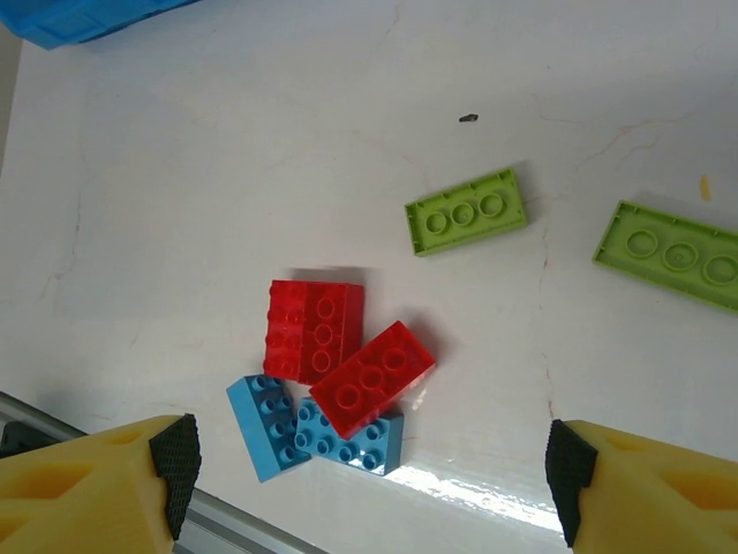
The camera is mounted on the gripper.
Q1. With x set to the long lime green brick at (680, 254)'s center column, would img[:, x:] contain the red lego at (352, 397)'s center?
A1. No.

Q2. From the camera's viewpoint, on which side of the long lime green brick at (680, 254) is the red lego at (352, 397) located: left or right?
A2. Left.

